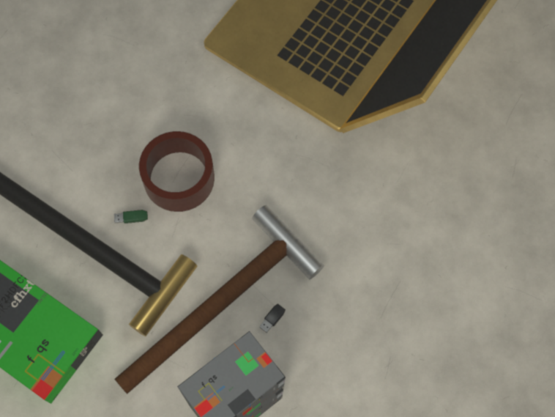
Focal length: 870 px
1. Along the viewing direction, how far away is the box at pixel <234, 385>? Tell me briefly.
Close to 0.913 m.
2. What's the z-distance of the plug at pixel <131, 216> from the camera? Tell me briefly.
The depth is 1.143 m.
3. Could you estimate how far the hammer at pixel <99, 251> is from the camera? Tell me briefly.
1.110 m, roughly.
